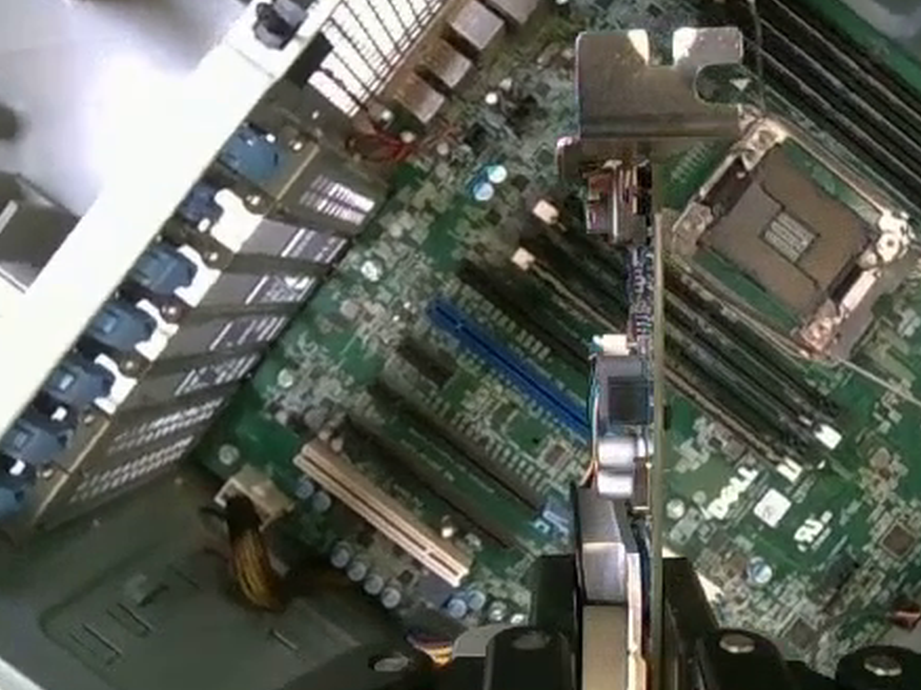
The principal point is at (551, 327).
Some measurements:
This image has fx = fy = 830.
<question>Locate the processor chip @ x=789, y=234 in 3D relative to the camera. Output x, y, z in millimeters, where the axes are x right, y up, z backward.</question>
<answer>100, 39, -347</answer>
